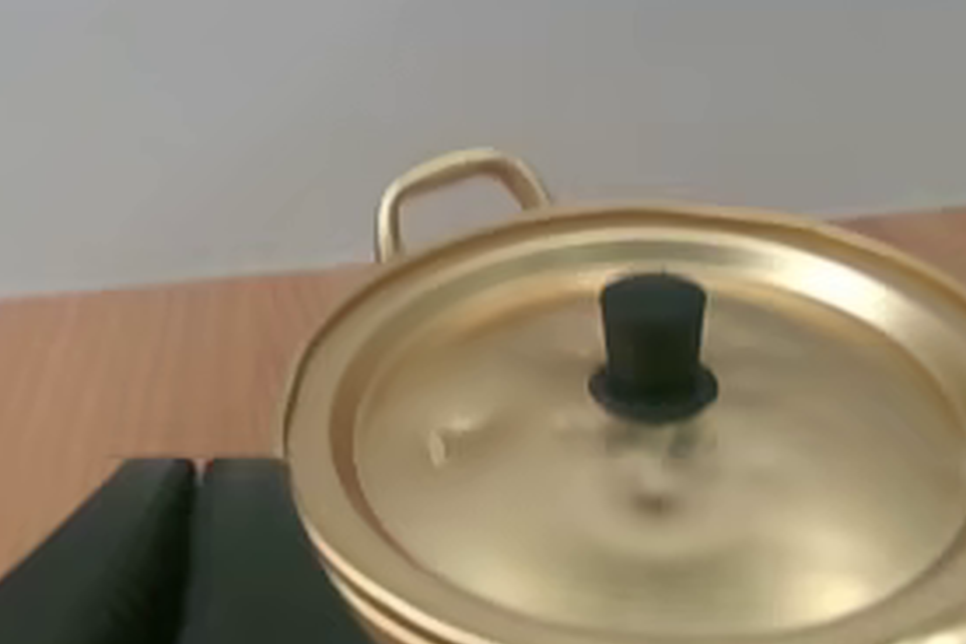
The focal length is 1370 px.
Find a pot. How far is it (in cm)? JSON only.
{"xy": [687, 491], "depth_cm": 27.4}
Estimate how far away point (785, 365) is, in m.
0.31
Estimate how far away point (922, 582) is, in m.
0.24
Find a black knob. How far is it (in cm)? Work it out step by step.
Pixel: (649, 379)
Edges: (654, 274), (654, 421)
Size in pixels = 421 − 274 = 147 px
Physical size ≈ 3.1 cm
Depth = focal length × physical size / size in pixels = 1370 × 3.1 / 147 = 28.9 cm
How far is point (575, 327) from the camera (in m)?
0.33
